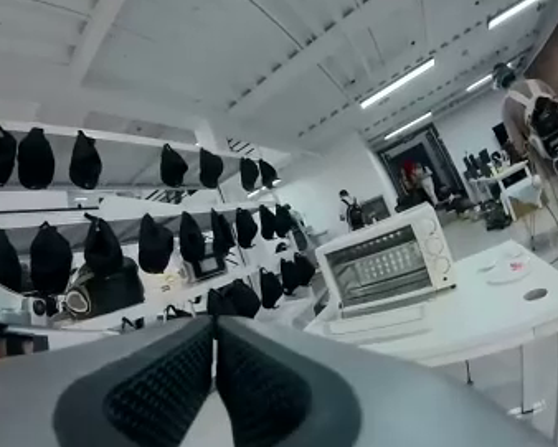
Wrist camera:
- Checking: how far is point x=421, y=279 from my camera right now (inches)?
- The depth is 31.2 in.
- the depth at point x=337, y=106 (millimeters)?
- Roughly 4058 mm from the viewpoint.
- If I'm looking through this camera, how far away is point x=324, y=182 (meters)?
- The camera is 5.322 m from point x=324, y=182.
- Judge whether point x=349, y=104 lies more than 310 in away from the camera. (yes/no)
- No.
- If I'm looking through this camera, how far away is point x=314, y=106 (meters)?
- It's 3.747 m away.
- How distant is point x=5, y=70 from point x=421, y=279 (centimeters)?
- They're about 272.8 cm apart.
